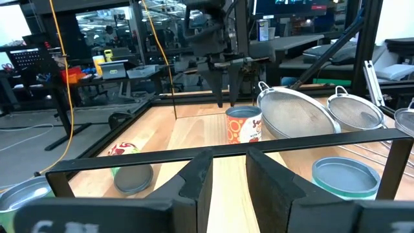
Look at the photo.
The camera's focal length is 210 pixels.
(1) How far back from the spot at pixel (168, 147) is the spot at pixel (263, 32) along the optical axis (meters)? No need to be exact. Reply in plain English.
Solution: Relative to the camera, the spot at pixel (263, 32) is deeper than the spot at pixel (168, 147) by 0.8m.
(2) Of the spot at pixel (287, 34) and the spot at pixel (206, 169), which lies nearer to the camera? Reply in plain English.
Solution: Looking at the spot at pixel (287, 34) and the spot at pixel (206, 169), what sits nearer the lens is the spot at pixel (206, 169).
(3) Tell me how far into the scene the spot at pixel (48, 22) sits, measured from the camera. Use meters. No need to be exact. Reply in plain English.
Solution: The depth of the spot at pixel (48, 22) is 2.9m.
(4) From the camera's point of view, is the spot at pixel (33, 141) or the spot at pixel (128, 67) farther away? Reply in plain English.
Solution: Between the spot at pixel (33, 141) and the spot at pixel (128, 67), the one that lies farther from the camera is the spot at pixel (33, 141).
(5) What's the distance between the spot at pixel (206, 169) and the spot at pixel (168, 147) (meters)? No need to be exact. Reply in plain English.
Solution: From the spot at pixel (206, 169) to the spot at pixel (168, 147) it is 0.4m.
